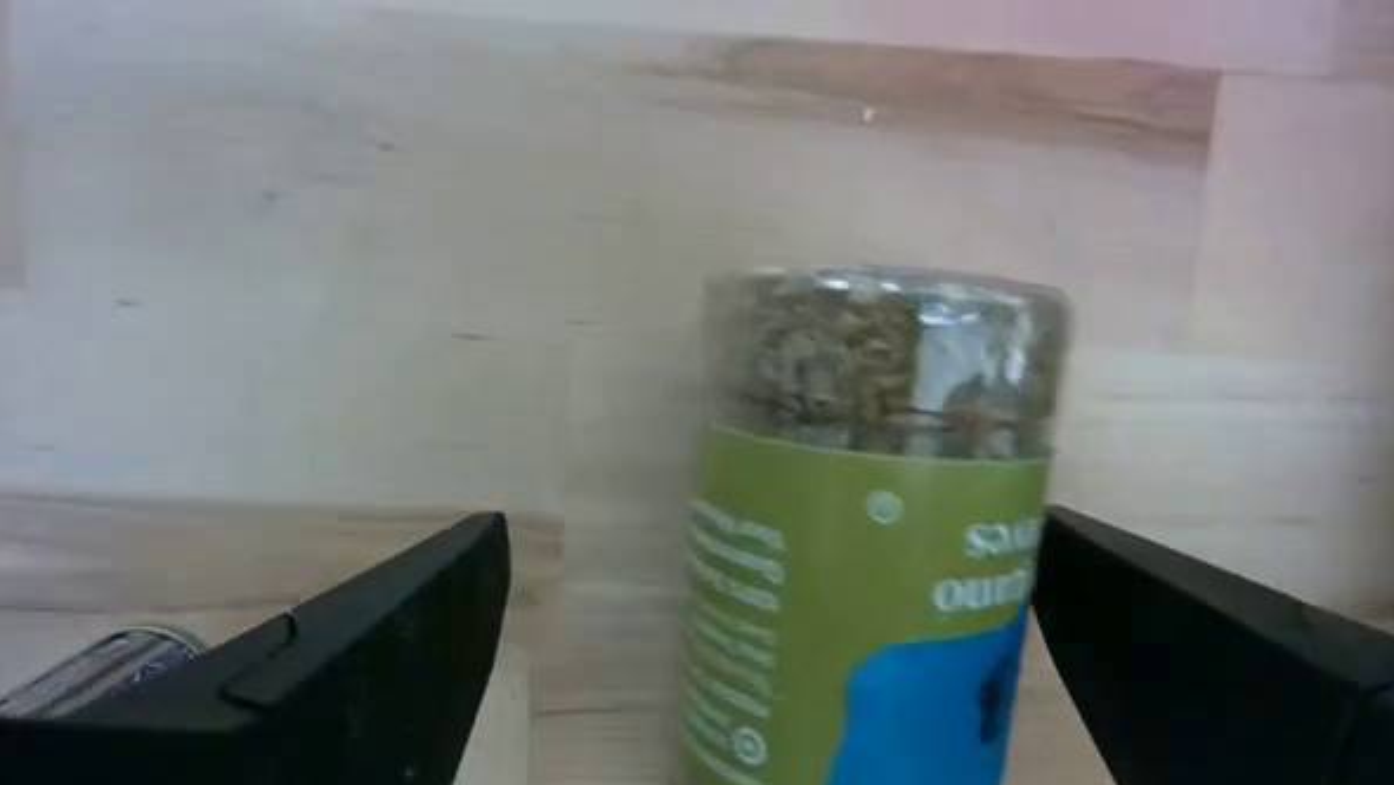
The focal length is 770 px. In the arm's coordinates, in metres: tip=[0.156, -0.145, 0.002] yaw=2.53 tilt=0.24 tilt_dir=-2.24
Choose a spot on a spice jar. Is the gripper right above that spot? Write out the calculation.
Spice jar: pixel (880, 556)
Going straight down, the gripper lands at: (786, 549)
Offset right in the picture ≈ 0.008 m
Offset up in the picture ≈ 0.007 m
Picture right, in the arm's axes = (cos(yaw), sin(yaw)) = (cos(2.53), sin(2.53)) = (-0.819, 0.574)
Picture up, in the arm's axes = (-sin(yaw), cos(yaw)) = (-0.574, -0.819)
Move = offset right × picture right + offset up × picture up = 0.008 × (-0.819, 0.574) + 0.007 × (-0.574, -0.819) = (-0.011, -0.001) m
Goal = tip + move = (0.156, -0.145) + (-0.011, -0.001) = (0.145, -0.146) m
Length of the move = √((-0.011)² + (-0.001)²) = 0.011 m
Lined up (within 0.02 m)? 0.011 < 0.02, so yes
